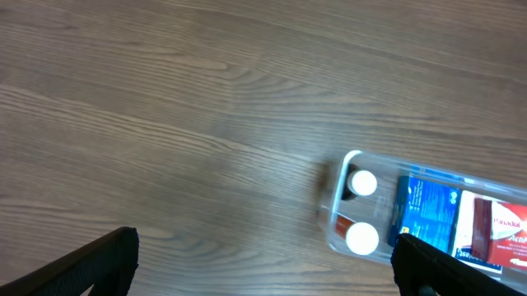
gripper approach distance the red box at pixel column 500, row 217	0.22 m
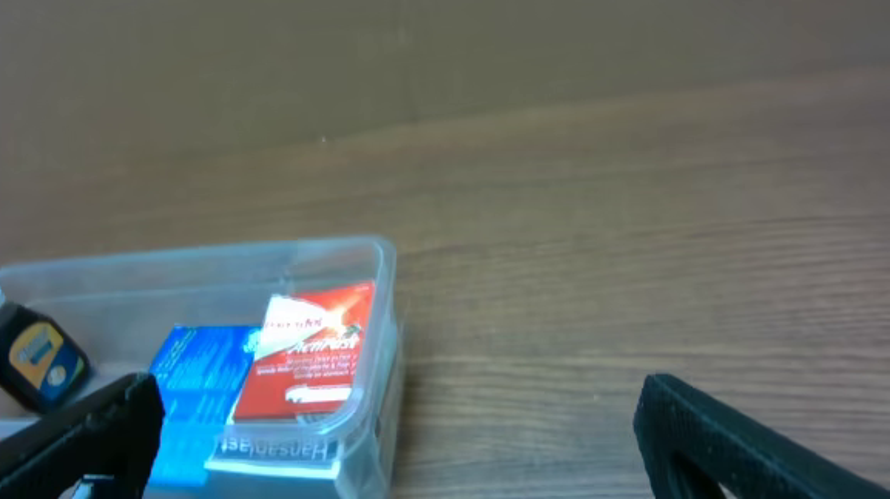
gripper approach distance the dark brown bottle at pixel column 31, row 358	0.21 m
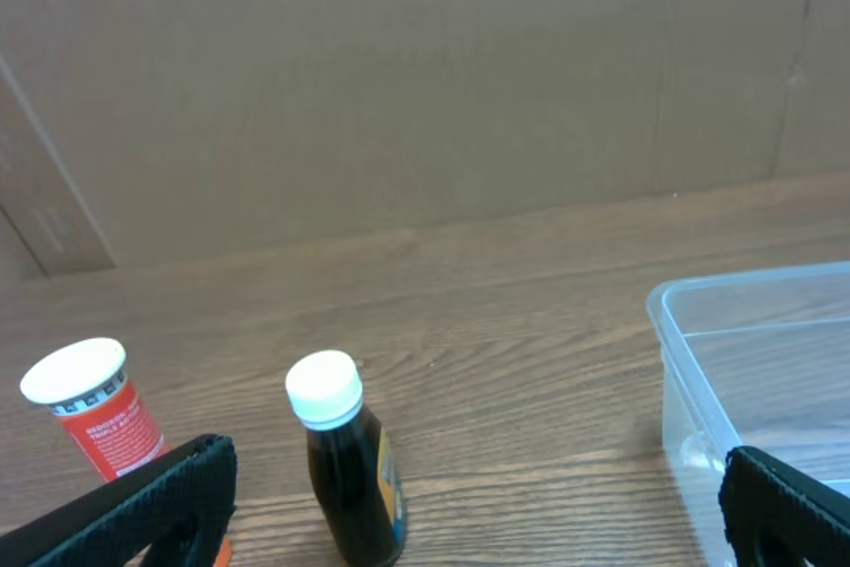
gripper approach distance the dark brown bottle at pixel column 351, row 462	0.09 m
